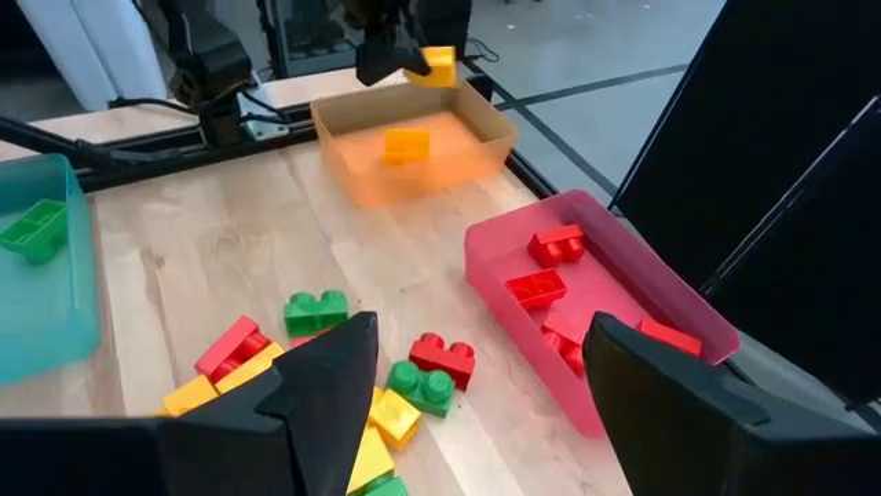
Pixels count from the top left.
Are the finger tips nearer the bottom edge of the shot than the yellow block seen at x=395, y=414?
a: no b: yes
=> a
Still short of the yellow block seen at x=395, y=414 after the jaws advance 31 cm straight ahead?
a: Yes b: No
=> b
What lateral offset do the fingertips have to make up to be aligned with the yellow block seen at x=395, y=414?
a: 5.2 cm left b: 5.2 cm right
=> a
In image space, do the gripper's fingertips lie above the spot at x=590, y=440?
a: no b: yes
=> b
